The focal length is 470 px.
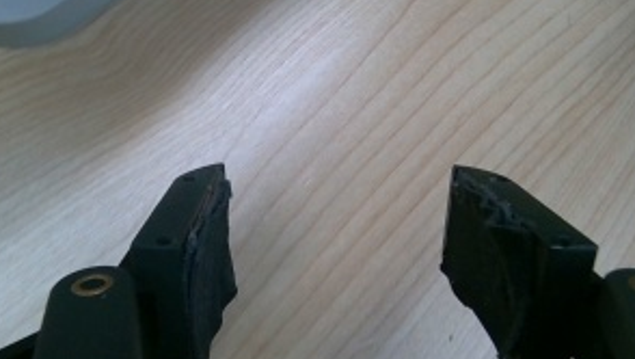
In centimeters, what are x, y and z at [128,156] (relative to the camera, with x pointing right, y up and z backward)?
(-5.4, 0.6, -13.0)

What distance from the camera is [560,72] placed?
182mm

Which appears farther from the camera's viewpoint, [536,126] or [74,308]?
[536,126]

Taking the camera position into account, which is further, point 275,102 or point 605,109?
point 605,109

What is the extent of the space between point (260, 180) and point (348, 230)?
0.031 meters

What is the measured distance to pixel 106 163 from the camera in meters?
0.128

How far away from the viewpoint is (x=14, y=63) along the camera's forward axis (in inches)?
5.06

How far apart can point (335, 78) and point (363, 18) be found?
2.7 cm

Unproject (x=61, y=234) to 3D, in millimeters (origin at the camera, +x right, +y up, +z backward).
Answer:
(-68, -15, -120)

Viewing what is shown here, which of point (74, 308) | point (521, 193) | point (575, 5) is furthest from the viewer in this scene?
point (575, 5)

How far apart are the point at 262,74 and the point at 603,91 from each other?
13.2cm

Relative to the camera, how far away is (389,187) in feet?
0.491

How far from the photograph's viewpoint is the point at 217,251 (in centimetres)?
9.3

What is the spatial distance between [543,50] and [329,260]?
118mm

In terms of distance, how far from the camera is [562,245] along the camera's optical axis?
0.237 feet

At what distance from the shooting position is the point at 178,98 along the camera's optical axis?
139mm

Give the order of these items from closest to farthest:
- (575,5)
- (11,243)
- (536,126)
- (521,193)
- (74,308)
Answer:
(74,308)
(521,193)
(11,243)
(536,126)
(575,5)

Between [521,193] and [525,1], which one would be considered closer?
[521,193]

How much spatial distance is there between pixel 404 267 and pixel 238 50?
0.085 meters

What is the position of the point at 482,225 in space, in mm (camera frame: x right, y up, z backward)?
(30, -8, -86)

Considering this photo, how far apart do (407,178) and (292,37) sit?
0.059 meters

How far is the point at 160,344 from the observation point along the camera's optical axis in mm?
74

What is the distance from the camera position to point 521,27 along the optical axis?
18.3 centimetres
